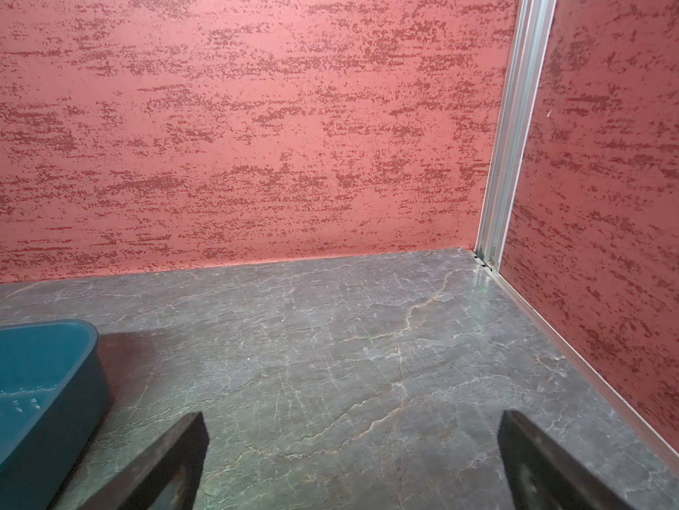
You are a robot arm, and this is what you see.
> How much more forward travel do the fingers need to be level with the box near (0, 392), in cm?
About 13.3 centimeters
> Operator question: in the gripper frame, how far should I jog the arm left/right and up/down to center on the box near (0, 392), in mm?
Left by 330 millimeters, down by 139 millimeters
